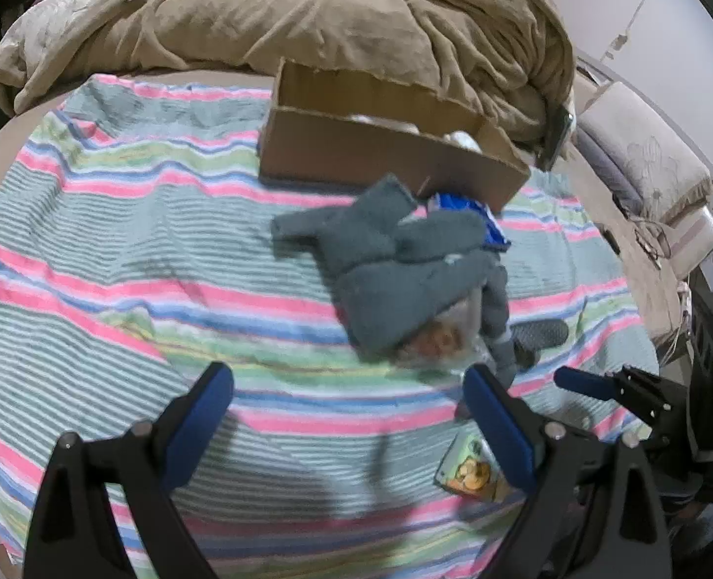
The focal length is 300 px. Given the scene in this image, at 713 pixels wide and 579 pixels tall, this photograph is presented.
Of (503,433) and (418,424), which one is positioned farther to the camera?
(418,424)

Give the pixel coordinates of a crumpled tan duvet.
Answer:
(299, 16)

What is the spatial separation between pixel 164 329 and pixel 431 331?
0.557 ft

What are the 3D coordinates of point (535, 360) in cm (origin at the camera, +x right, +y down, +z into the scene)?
(16.8, 6.7, 24.3)

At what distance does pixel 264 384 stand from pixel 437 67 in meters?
0.560

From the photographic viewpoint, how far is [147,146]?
0.214 meters

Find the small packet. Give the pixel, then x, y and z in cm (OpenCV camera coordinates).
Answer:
(469, 472), at (9.0, 14.3, 19.5)

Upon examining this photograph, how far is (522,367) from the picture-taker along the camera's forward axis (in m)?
0.243

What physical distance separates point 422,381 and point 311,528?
5.01 inches

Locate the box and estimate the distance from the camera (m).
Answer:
(378, 149), 0.222 m

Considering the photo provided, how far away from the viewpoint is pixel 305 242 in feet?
0.685

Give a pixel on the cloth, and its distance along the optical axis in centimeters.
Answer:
(387, 258), 19.1 centimeters

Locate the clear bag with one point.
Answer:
(442, 341)

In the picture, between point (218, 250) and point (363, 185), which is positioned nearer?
point (218, 250)

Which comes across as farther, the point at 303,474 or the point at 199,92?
the point at 199,92

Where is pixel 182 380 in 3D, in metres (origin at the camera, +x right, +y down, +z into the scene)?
(-0.090, 0.048, 0.134)

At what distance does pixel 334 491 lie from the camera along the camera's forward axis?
15.6cm

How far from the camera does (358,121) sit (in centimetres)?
19.4

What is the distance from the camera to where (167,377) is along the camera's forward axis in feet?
0.419

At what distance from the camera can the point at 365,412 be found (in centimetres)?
19.4

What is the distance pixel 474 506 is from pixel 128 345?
278mm

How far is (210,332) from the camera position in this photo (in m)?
0.172
